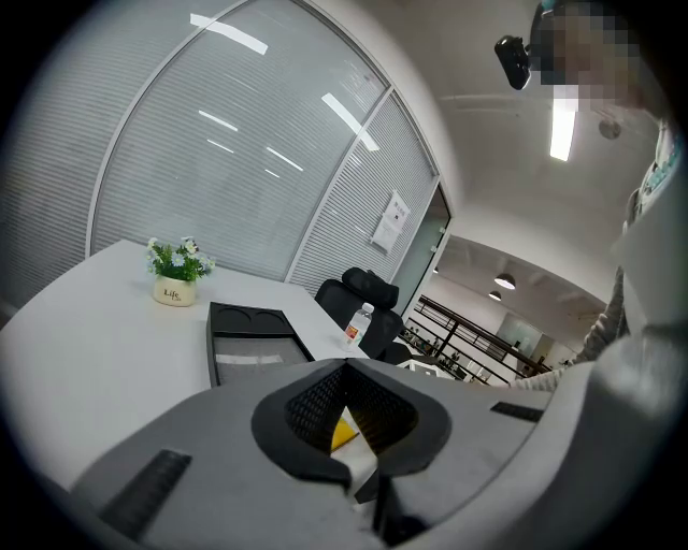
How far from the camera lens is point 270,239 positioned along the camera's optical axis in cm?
83.7

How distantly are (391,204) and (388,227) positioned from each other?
198mm

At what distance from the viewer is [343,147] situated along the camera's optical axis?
0.85 metres

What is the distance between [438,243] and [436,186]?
98.4 centimetres

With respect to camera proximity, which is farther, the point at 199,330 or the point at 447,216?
the point at 447,216

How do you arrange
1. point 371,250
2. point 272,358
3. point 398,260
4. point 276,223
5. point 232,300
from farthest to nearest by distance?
point 398,260
point 371,250
point 276,223
point 232,300
point 272,358

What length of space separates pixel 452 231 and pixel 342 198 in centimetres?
220.2

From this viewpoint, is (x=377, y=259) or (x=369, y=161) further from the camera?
(x=377, y=259)

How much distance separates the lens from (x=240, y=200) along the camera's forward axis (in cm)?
66.7

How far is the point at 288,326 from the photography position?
41.9 centimetres

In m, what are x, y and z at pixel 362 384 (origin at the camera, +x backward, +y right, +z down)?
(-0.081, 0.010, 0.060)

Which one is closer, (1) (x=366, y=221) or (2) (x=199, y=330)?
(2) (x=199, y=330)

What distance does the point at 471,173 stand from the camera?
2082mm

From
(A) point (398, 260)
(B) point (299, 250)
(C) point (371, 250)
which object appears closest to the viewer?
(B) point (299, 250)

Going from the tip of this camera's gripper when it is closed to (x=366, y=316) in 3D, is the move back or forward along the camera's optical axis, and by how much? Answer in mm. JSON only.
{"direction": "forward", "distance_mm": 458}

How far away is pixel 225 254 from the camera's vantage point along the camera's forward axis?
719mm

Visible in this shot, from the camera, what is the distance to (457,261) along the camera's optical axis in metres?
4.40

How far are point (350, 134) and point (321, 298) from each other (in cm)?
105.8

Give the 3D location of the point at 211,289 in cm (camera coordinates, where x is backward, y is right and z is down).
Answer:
(-49.7, -49.0, 4.8)

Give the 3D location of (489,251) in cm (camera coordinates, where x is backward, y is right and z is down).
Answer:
(-202.0, 225.4, -38.5)

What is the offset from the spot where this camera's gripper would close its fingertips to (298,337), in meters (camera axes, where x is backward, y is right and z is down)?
(-0.276, -0.125, 0.101)

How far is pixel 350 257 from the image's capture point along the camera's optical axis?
1.26 meters

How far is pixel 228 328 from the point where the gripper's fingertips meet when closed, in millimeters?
315

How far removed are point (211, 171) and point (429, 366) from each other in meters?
1.02

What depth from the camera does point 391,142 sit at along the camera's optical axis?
3.401 ft

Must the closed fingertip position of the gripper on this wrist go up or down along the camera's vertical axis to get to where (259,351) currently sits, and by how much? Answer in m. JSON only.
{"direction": "down", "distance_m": 0.104}

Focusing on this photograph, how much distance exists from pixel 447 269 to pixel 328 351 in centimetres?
521.1
